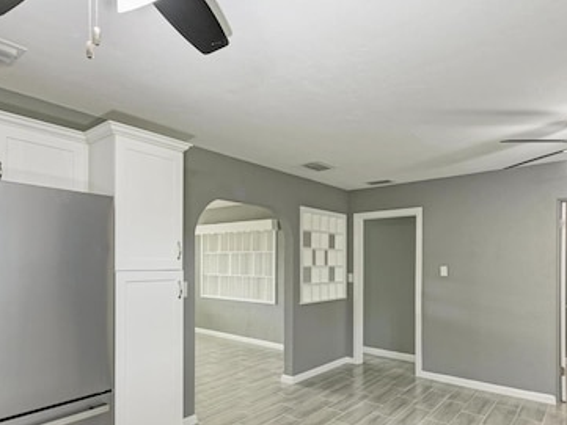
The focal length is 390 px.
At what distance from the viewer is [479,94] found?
257cm

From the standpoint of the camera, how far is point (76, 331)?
6.32ft

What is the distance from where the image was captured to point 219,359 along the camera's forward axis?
5641 millimetres

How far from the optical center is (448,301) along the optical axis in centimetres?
472

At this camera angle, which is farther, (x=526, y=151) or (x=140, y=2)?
(x=526, y=151)

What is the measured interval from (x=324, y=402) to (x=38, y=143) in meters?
3.47

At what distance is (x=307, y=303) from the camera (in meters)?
4.78

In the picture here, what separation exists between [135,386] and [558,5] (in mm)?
2871

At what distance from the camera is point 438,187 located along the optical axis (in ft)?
16.4

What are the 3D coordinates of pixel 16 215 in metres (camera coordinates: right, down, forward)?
(-1.27, 0.03, 1.80)

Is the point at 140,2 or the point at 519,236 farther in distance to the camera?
the point at 519,236

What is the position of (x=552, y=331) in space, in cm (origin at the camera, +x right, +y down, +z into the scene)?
(280, 128, 401)

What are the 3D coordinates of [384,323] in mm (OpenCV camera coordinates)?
(1586, 1808, 6010)

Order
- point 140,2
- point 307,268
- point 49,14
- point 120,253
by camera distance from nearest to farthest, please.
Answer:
point 140,2 → point 49,14 → point 120,253 → point 307,268

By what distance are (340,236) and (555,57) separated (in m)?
3.60

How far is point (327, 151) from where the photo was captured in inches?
150

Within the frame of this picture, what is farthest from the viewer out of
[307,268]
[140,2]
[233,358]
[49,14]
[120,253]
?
[233,358]

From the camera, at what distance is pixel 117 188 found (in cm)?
236

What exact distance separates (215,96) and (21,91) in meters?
1.23

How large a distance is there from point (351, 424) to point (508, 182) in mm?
3154

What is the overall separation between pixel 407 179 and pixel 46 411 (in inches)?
177

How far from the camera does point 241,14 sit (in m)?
1.76
